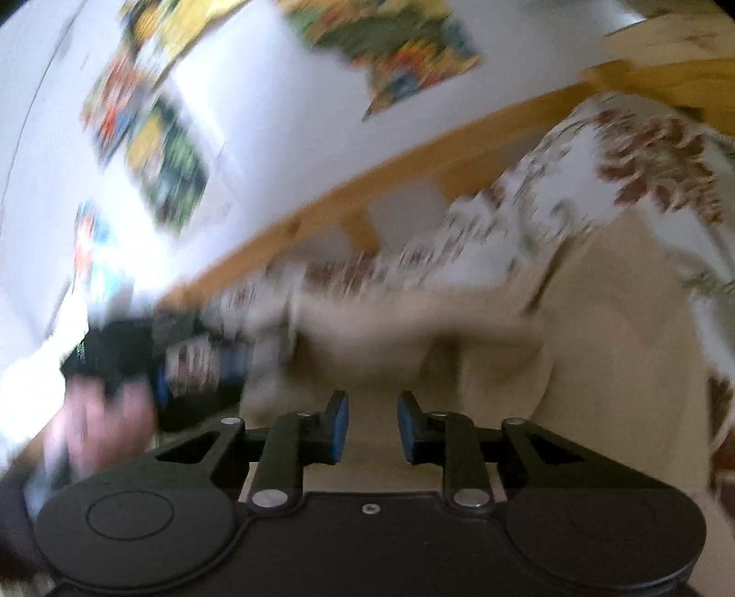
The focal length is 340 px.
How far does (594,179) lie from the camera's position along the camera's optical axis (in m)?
0.245

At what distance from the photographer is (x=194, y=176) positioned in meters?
0.651

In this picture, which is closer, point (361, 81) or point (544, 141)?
point (544, 141)

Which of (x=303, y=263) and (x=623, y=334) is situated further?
(x=303, y=263)

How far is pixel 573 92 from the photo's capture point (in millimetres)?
360

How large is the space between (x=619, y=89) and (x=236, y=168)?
0.703m

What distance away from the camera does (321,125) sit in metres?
0.545

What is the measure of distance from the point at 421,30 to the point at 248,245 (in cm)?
51.5

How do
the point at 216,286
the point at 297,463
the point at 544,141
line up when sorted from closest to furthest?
the point at 297,463
the point at 544,141
the point at 216,286

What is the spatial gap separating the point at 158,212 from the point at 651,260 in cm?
94.3

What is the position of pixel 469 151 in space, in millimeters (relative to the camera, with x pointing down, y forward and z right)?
(-245, 452, 142)

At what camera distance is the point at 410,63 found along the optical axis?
455mm

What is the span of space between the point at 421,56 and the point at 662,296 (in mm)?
517

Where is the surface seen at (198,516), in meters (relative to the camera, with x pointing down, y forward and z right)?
(0.034, 0.046, -0.030)

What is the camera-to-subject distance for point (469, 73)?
1.442 ft

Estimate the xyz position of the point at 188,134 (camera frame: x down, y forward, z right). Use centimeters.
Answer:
(-40.5, 60.2, -40.7)

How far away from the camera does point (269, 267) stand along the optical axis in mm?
643

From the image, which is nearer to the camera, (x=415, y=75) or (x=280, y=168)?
(x=415, y=75)

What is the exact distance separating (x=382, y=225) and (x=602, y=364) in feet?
1.436

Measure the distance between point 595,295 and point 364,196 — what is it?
1.353 feet

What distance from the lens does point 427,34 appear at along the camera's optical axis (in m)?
0.419

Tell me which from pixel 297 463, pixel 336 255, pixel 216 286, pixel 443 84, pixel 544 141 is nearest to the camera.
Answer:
pixel 297 463

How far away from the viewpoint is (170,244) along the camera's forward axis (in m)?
0.760
